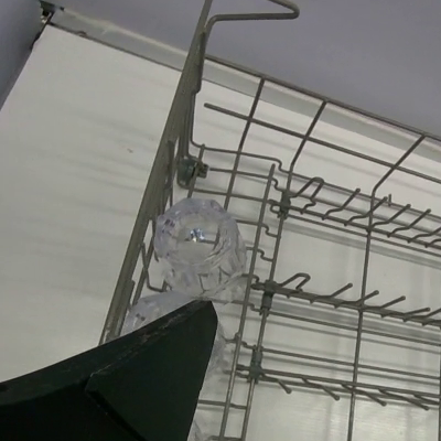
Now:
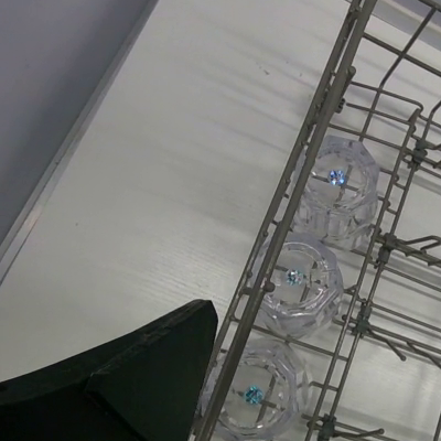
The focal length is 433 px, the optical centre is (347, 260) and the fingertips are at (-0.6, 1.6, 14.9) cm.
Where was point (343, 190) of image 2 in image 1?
[204, 245]
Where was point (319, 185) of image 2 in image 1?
[181, 245]
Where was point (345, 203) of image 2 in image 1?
[208, 257]
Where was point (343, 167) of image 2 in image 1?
[201, 224]
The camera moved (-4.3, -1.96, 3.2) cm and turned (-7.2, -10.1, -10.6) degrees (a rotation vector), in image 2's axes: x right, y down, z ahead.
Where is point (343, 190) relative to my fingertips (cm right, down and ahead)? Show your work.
Same point in image 1: (204, 245)
Lens distortion: small
With the camera's turn undone = (204, 245) rotated by (7.2, 10.1, 10.6) degrees = (293, 173)
Disparity in x = 293 − 343 = -50 px
Pixels from centre = 293 − 347 = -54 px
Depth = (focal length × move right − pixels from centre × move ahead) ÷ disparity = (433 × (-4.3) − (-54) × 3.2) ÷ (-50) = (-1861.9 − (-172.8)) ÷ (-50) = -1689.1 ÷ (-50) = 33.8 cm
Right of the camera = (x − centre x) × depth ÷ focal length = (343 − 347) × 33.8 ÷ 433 = -0.3 cm
Down from the camera = (y − centre y) × depth ÷ focal length = (190 − 260) × 33.8 ÷ 433 = -5.5 cm
From the fingertips = (right, down, depth) − fingertips = (-0.3, -5.5, 33.8) − (-0.6, 1.6, 14.9) = (0.3, -7.1, 18.9) cm
Between the fingers? no
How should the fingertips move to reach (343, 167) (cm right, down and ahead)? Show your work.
Same point in image 1: (201, 224)
Lens distortion: small
With the camera's turn undone = (201, 224) rotated by (7.2, 10.1, 10.6) degrees = (293, 152)
Disparity in x = 293 − 343 = -50 px
Pixels from centre = 293 − 347 = -54 px
Depth = (focal length × move right − pixels from centre × move ahead) ÷ disparity = (433 × (-4.3) − (-54) × 3.2) ÷ (-50) = (-1861.9 − (-172.8)) ÷ (-50) = -1689.1 ÷ (-50) = 33.8 cm
Right of the camera = (x − centre x) × depth ÷ focal length = (343 − 347) × 33.8 ÷ 433 = -0.3 cm
Down from the camera = (y − centre y) × depth ÷ focal length = (167 − 260) × 33.8 ÷ 433 = -7.3 cm
From the fingertips = (right, down, depth) − fingertips = (-0.3, -7.3, 33.8) − (-0.6, 1.6, 14.9) = (0.3, -8.9, 18.9) cm
Between the fingers? no
